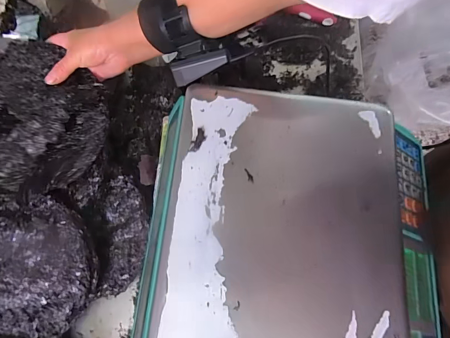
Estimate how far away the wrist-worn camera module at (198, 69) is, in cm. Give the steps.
Endpoints: (172, 76), (228, 57)
True size ≈ 6.9 cm
Size in pixels = √((228 - 172)² + (76 - 57)²) = 59 px
Focal length ≈ 320 px
Distance = focal length × true size / size in pixels = 320 × 6.9 / 59 = 37.4 cm
